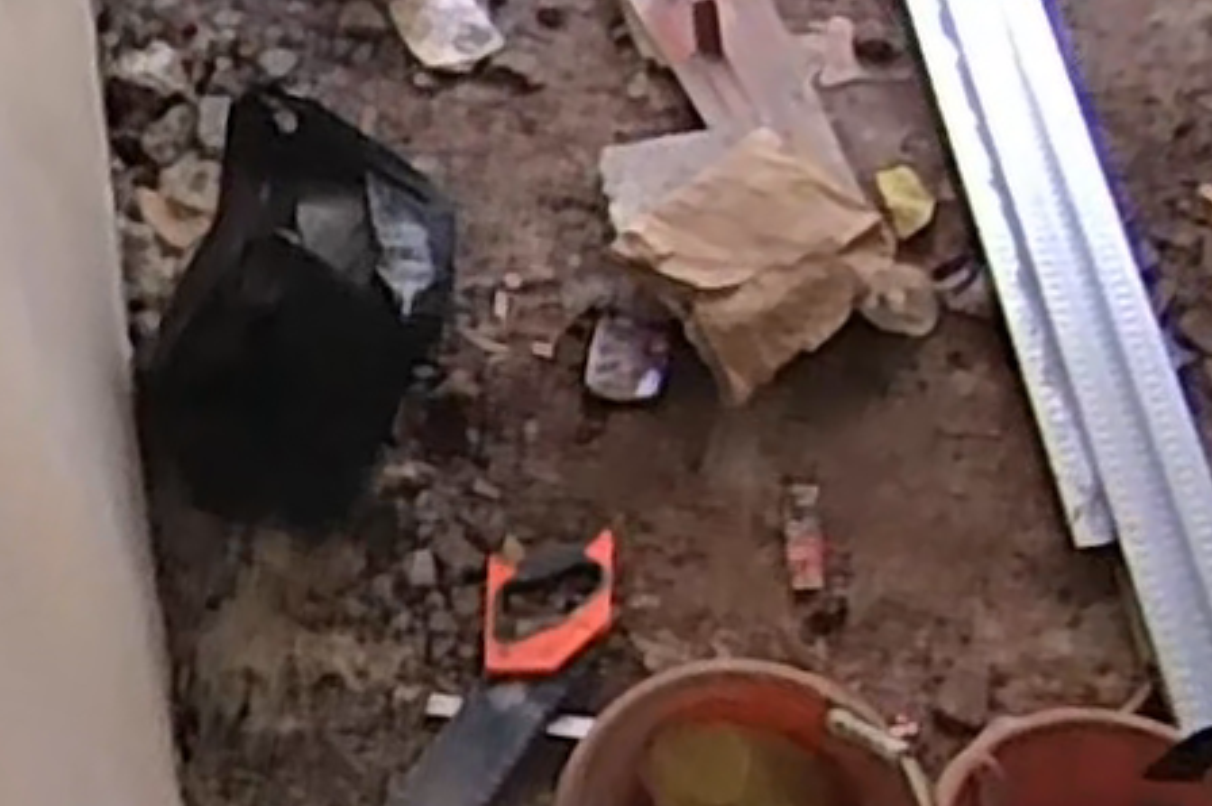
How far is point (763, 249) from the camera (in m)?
1.87
